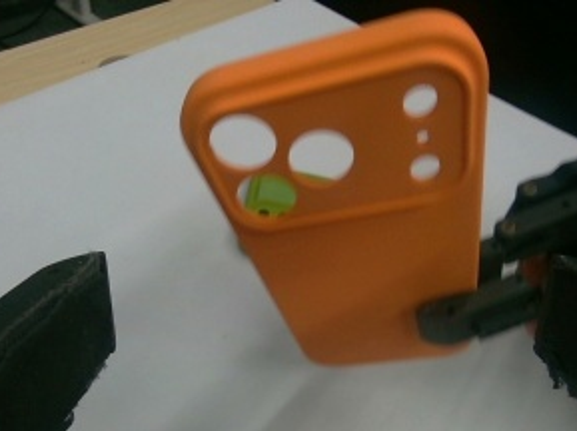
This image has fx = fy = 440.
What would you say the width of the orange case at (x=352, y=218) is?
Answer:
The estimated width of the orange case at (x=352, y=218) is 7.0 centimeters.
